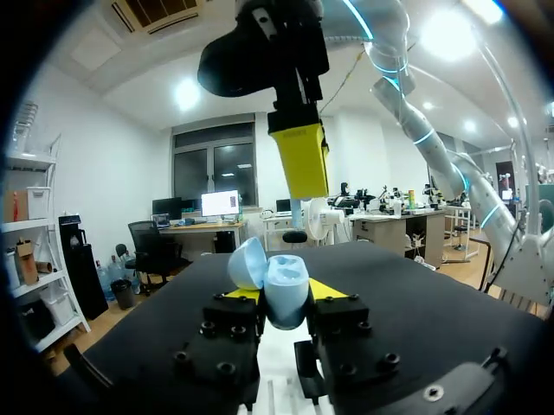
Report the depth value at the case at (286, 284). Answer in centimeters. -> 9.0 cm
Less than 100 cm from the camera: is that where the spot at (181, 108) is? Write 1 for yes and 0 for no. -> 0
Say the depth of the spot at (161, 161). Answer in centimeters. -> 267.1 cm
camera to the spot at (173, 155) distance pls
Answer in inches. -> 110.1 in
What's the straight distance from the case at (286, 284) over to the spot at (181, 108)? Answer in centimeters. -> 307.5 cm
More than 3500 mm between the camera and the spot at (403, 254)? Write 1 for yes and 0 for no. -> 0
